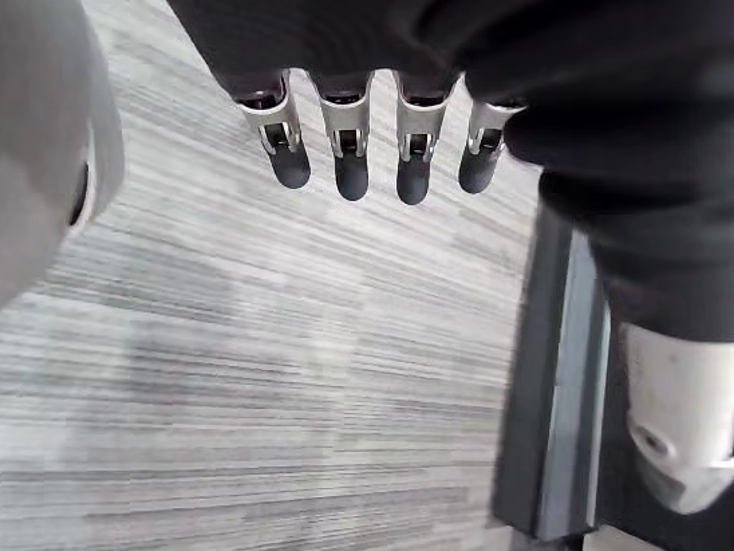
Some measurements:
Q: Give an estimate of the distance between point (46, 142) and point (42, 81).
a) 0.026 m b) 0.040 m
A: a) 0.026 m
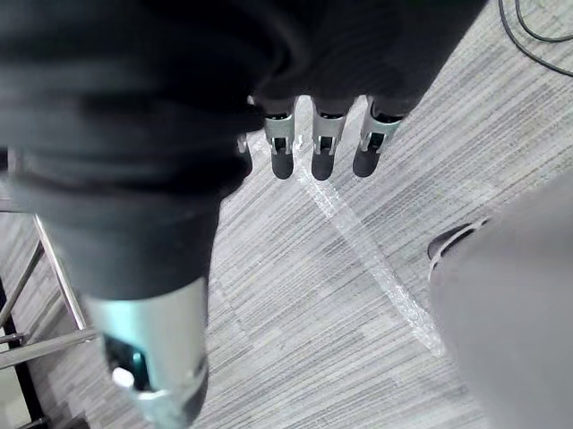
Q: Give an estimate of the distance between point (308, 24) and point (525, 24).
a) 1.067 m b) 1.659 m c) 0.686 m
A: c) 0.686 m
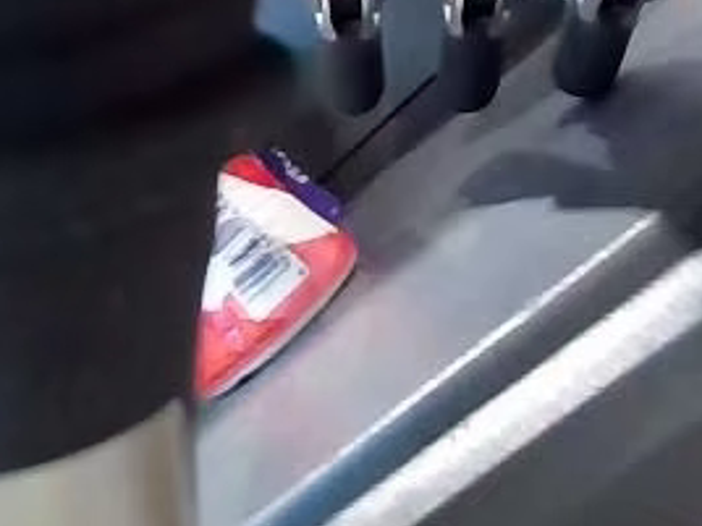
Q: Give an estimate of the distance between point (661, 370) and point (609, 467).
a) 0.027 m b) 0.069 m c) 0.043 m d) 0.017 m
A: d) 0.017 m
